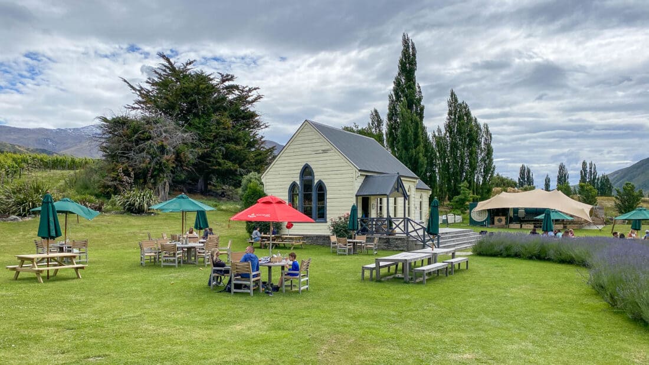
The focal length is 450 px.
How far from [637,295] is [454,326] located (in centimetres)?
326

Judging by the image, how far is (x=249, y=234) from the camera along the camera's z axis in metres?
24.1

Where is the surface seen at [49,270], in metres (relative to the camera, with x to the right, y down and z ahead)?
(-7.59, 2.42, 12.53)

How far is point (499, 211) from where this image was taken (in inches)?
1526

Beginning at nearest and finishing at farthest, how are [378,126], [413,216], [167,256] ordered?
[167,256] → [413,216] → [378,126]

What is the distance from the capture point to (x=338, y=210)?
22.6 m

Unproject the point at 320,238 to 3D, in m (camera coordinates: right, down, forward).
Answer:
(-0.22, 2.83, 22.97)

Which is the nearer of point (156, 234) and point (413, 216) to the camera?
point (156, 234)

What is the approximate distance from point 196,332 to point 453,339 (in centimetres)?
401

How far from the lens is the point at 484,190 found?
44000 millimetres

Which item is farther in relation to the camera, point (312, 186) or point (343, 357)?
point (312, 186)

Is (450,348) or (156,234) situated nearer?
(450,348)

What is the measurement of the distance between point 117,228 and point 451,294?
18.0 metres

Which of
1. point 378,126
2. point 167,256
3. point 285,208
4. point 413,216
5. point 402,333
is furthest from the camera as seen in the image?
point 378,126

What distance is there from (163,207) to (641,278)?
13279 mm

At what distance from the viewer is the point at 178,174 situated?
35.9 metres

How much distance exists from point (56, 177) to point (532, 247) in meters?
32.6

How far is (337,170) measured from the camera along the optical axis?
894 inches

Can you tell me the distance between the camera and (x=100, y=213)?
1005 inches

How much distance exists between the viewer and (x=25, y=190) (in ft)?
74.0

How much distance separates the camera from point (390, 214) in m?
25.1

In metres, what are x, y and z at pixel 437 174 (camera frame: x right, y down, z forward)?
(10.74, -0.73, 43.19)

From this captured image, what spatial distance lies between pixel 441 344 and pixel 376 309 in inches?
92.7
